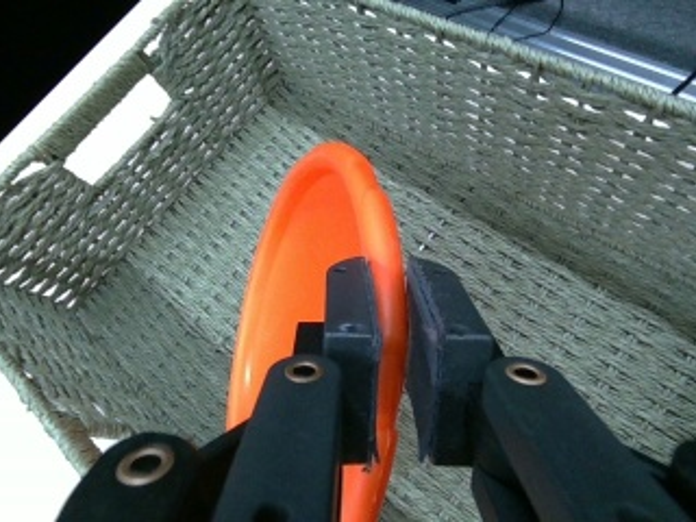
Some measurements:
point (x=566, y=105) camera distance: 0.221 meters.
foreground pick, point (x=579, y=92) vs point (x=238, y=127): Point (x=579, y=92).
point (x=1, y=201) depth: 0.273 meters.
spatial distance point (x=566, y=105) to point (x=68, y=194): 0.294 meters.
